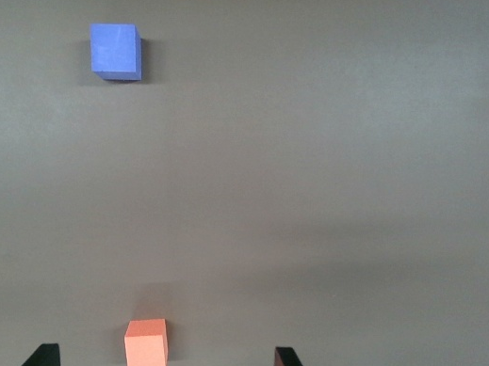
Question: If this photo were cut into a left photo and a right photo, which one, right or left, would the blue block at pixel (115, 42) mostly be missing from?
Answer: Right.

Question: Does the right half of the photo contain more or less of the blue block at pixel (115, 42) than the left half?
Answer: Less.

